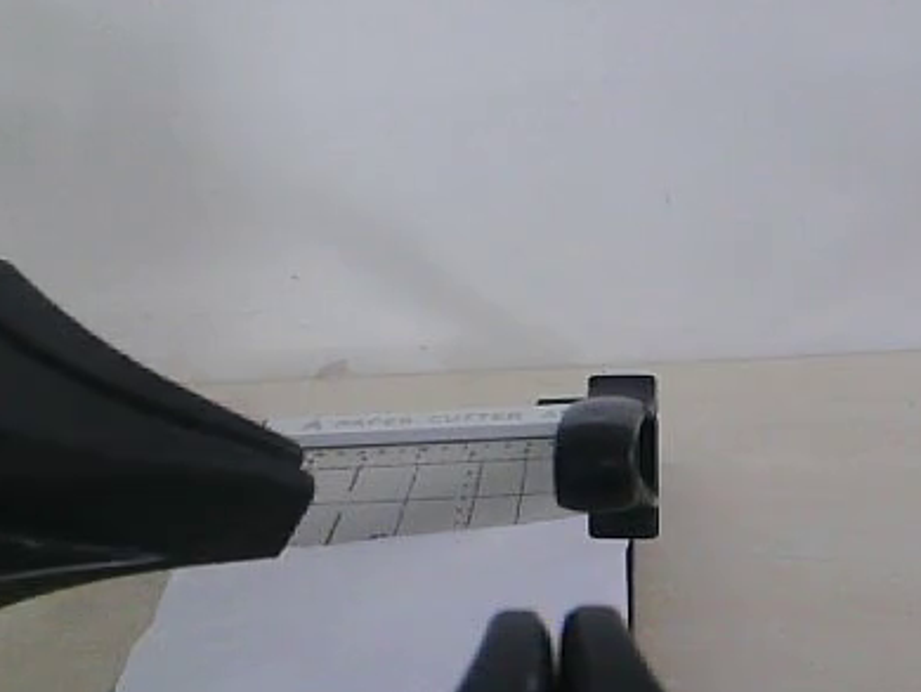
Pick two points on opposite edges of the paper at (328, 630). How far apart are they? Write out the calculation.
True size ≈ 18.3 cm
Edges: (130, 654), (627, 595)
Size in the image = √((627 - 130)² + (654 - 595)²) = 500 px
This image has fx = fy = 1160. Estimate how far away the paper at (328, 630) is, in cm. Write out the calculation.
Depth = focal length · true size / size in the image = 1160 · 18.3 / 500 = 42.5 cm
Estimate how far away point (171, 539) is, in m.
0.207
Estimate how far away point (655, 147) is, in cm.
63.5
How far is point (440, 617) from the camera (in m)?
0.428
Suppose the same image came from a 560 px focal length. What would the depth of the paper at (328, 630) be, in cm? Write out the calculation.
Depth = focal length · true size / size in the image = 560 · 18.3 / 500 = 20.5 cm
